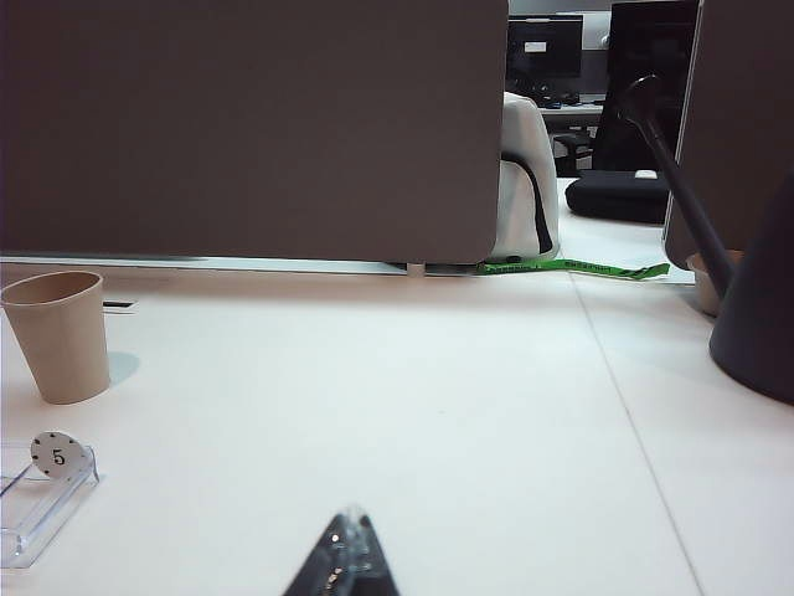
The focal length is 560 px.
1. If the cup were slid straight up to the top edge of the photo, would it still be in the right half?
no
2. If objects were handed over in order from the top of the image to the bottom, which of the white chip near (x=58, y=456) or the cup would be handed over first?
the cup
